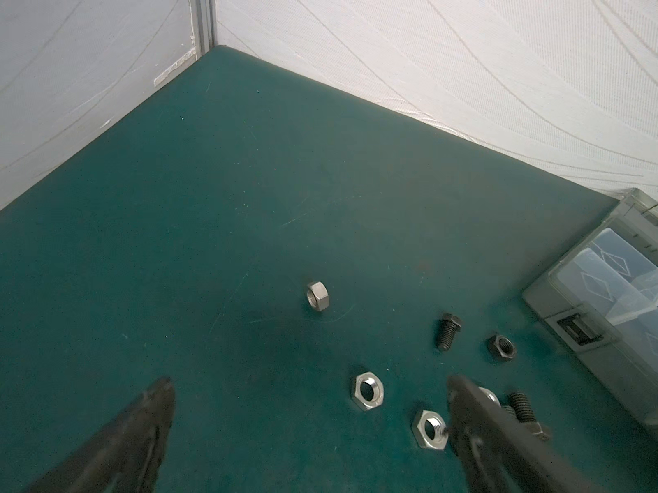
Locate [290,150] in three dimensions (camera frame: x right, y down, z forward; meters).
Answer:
(-0.055, -0.126, 0.379)

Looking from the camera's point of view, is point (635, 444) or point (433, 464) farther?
point (635, 444)

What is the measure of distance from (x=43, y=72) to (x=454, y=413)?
45.2cm

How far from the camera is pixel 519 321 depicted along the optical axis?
31.5 cm

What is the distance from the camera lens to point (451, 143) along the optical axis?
477 millimetres

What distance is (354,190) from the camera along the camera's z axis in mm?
366

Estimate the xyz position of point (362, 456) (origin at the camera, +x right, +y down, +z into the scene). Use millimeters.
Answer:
(24, 146, 212)

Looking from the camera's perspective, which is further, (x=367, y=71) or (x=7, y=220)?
(x=367, y=71)

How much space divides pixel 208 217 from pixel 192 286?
78mm

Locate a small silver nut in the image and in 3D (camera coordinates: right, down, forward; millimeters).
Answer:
[317,295], at (-11, 41, 249)

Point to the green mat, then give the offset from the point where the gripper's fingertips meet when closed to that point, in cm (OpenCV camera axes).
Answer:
(218,214), offset (-11.4, -8.2, 20.0)

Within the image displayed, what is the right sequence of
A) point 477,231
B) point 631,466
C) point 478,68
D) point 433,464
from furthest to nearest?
point 478,68 > point 477,231 > point 631,466 > point 433,464

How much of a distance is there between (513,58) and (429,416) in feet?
1.520

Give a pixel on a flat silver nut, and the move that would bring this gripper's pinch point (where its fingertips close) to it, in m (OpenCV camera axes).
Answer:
(368, 390), offset (0.039, 0.064, 0.141)

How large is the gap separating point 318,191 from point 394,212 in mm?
101

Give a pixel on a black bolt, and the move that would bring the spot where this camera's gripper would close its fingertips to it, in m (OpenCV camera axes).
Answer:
(447, 333), offset (0.119, 0.029, 0.178)

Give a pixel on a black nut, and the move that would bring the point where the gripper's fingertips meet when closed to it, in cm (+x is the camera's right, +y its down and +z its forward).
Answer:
[501,347], offset (17.9, 4.6, 19.5)

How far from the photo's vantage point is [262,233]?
295 millimetres

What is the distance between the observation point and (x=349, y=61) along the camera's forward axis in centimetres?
47.7

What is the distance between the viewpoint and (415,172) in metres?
0.413

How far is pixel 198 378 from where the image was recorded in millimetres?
210

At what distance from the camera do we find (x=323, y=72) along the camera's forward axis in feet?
1.651
